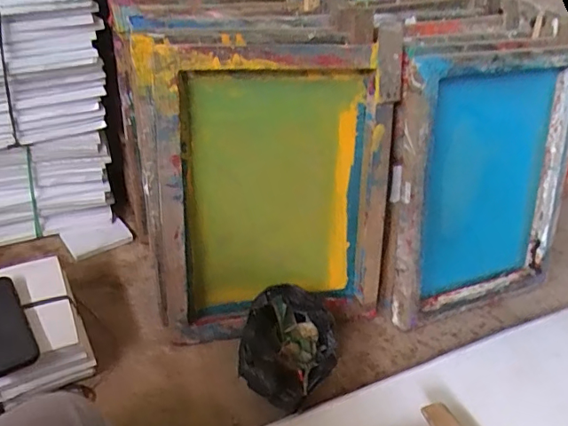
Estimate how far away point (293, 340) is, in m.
0.717
